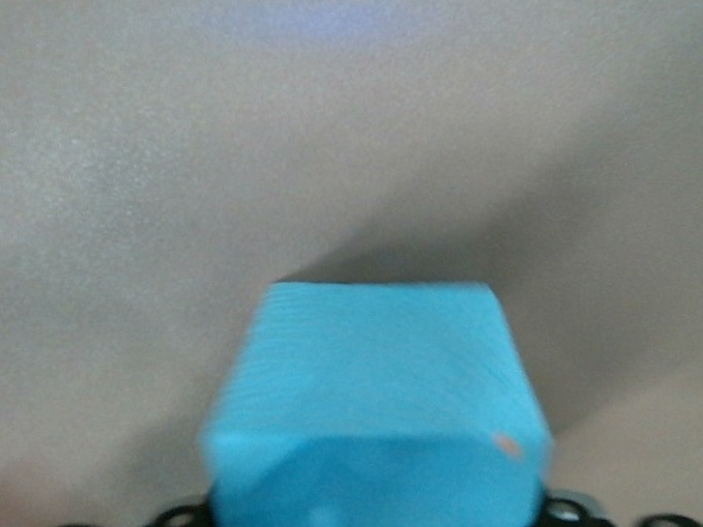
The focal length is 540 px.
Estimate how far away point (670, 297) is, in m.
0.150
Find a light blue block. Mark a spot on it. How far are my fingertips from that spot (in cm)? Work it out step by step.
Where the fingertips would meet: at (388, 453), depth ≈ 16.4 cm
Light blue block: at (379, 442), depth ≈ 9.2 cm
Forward = object depth − fingertip depth = 9.2 − 16.4 = -7.2 cm
Right of the fingertips ≈ 0.3 cm
Down from the fingertips ≈ -2.8 cm
Distance = √(forward² + right² + down²) = √((-7.2)² + 0.3² + (-2.8)²) = 7.7 cm
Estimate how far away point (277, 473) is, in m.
0.093
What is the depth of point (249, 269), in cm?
14.0
